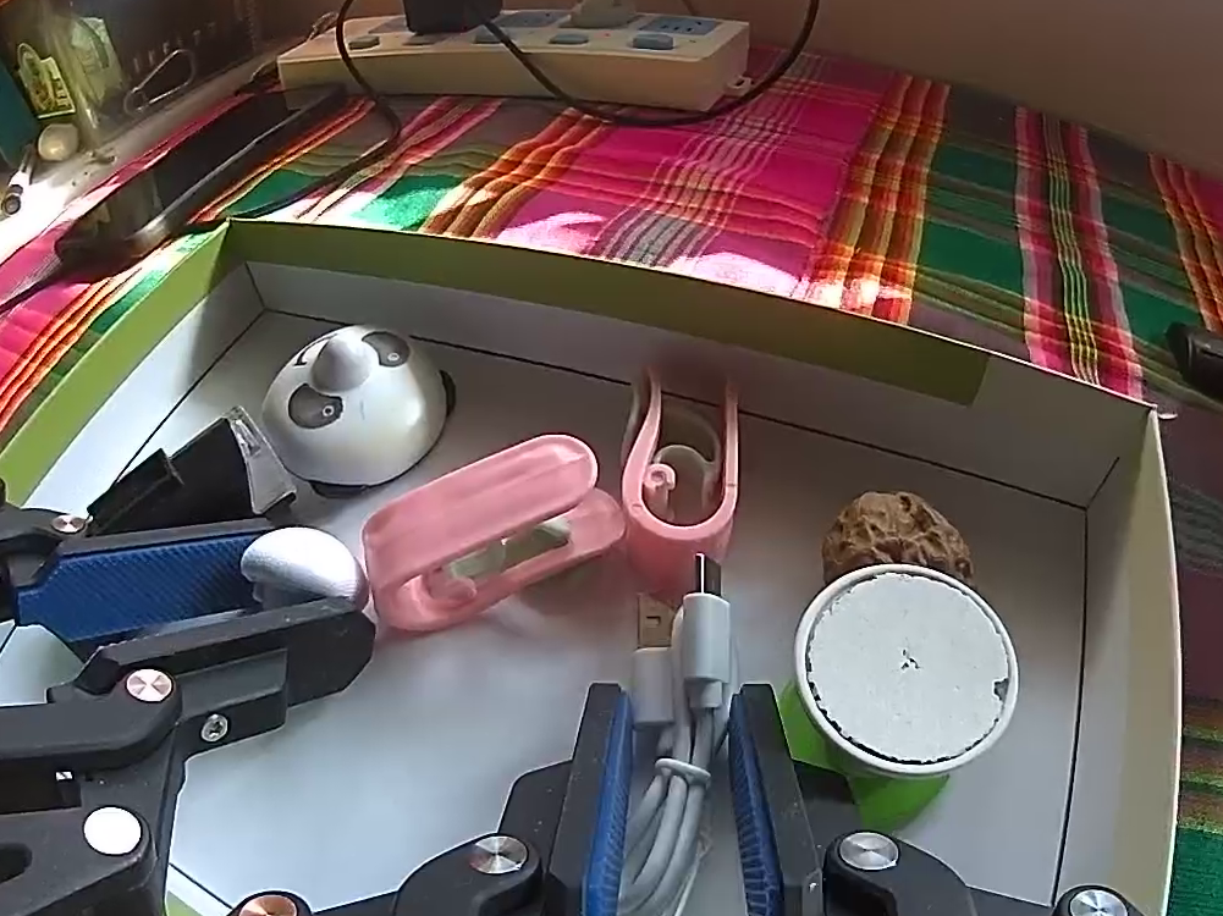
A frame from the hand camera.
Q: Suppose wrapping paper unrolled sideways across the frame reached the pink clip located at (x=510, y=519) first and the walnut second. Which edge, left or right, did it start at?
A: left
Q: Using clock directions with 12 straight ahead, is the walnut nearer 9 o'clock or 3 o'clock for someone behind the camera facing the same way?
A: 3 o'clock
